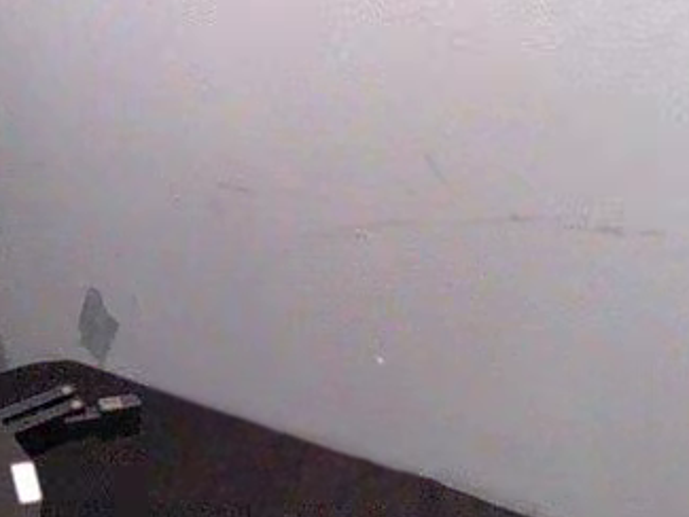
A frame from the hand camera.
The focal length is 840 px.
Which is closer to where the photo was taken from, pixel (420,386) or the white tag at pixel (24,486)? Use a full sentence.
Of pixel (420,386) and the white tag at pixel (24,486), the one in front from the camera's view is the white tag at pixel (24,486).

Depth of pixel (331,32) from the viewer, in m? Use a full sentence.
The camera sees pixel (331,32) at a depth of 0.513 m.

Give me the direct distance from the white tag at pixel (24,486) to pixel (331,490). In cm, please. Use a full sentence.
The direct distance between the white tag at pixel (24,486) and pixel (331,490) works out to 27.1 cm.

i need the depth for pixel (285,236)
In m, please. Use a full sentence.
From the viewpoint of this photo, pixel (285,236) is 0.579 m away.

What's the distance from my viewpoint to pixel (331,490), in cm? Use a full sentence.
Pixel (331,490) is at a depth of 53.3 cm.

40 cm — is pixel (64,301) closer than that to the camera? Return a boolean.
false

